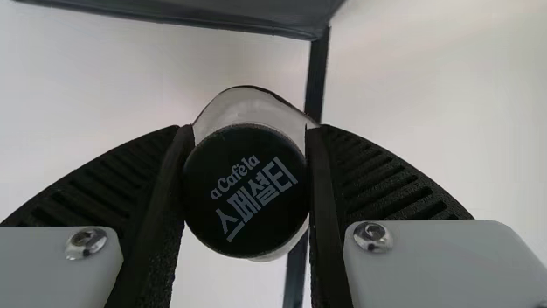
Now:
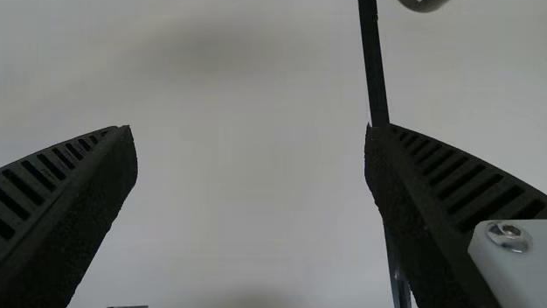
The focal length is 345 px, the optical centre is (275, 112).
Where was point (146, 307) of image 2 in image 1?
out of view
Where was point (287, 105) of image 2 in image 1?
[192, 298]
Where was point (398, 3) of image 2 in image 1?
hidden
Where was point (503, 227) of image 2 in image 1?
on the gripper
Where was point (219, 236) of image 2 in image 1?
out of view
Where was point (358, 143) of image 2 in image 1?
out of view
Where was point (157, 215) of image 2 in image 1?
out of view
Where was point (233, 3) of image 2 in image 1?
hidden
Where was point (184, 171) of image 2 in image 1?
out of view
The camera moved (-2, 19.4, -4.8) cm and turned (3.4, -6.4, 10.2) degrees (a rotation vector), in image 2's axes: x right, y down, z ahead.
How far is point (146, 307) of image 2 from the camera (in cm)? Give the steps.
In image 1: out of view, so can't triangulate
Depth ≈ 30.3 cm
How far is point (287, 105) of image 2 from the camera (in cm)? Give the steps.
In image 1: (192, 298)
Lens distortion: small
With the camera's turn undone = (192, 298) rotated by (-3.4, 6.4, -10.2) degrees = (266, 331)
Parallax in y = 331 - 105 = 226 px
Pixels from centre = 331 - 112 = 219 px
Depth = (focal length · move down - pixels from centre · move ahead) / parallax = (345 · 19.4 - 219 · (-4.8)) / 226 = (6693 - (-1051.2)) / 226 = 7744.2 / 226 = 34.3 cm
